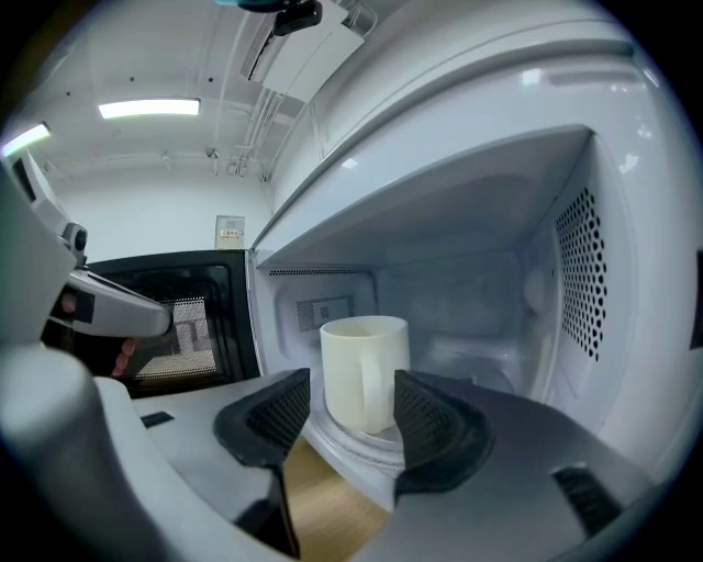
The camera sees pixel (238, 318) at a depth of 19.5 cm.
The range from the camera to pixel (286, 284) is 23.5 cm.
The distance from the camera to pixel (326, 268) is 29.3 cm.
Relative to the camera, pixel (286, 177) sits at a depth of 203.6 cm.
